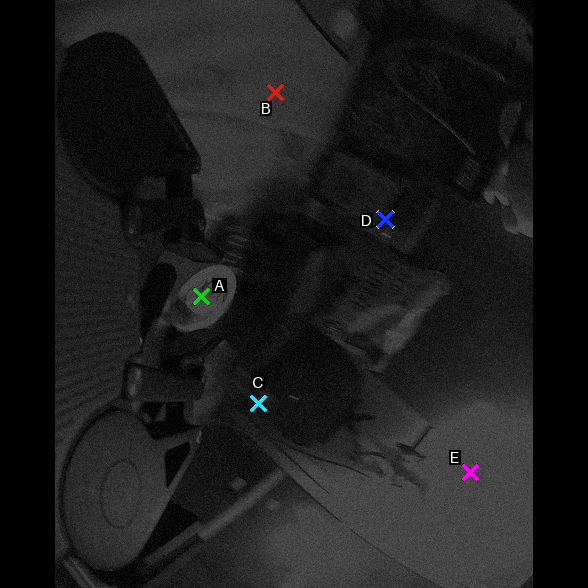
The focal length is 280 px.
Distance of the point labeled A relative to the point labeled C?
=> Looks like 16.8 inches.
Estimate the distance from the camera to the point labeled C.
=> It's about 20.5 inches away.
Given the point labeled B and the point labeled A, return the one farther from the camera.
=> The point labeled B lies farther out.
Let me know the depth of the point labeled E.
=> I'd estimate 16.4 inches.
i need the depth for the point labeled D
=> 12.4 inches.
